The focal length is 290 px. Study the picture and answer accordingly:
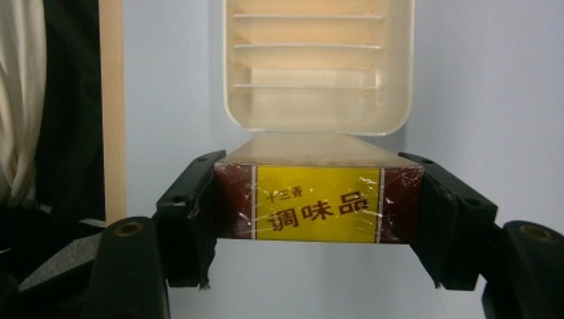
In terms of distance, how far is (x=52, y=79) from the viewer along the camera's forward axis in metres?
0.31

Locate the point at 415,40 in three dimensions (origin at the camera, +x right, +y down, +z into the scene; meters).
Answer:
(0.138, -0.122, 0.296)

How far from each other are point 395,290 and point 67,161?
41.6 centimetres

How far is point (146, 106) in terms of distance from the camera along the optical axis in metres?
0.30

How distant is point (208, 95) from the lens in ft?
0.98

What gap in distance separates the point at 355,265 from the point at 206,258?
27.5 centimetres

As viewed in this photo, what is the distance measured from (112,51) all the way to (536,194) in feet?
1.59

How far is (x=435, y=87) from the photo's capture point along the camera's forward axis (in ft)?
0.98

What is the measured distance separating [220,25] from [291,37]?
0.09 meters

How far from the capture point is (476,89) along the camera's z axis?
300mm

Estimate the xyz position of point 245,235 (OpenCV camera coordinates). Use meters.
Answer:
(-0.011, 0.023, 0.086)

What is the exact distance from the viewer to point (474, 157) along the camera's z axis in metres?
0.31

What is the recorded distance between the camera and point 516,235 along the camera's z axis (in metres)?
0.06

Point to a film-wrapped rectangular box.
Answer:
(318, 212)

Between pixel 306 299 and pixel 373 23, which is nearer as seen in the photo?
pixel 373 23

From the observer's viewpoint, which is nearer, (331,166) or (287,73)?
(331,166)

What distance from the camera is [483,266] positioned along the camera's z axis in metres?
0.07

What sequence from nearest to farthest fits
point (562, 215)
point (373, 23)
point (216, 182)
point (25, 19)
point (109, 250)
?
point (109, 250) < point (216, 182) < point (373, 23) < point (25, 19) < point (562, 215)
